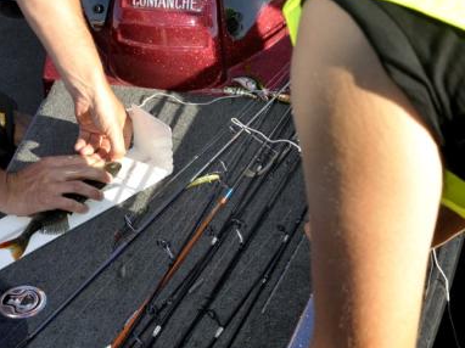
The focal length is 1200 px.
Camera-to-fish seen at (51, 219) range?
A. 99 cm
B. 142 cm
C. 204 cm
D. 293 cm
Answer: C
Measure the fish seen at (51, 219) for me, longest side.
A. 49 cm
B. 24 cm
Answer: B
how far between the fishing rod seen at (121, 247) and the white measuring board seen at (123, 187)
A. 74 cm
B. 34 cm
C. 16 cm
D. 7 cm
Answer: C
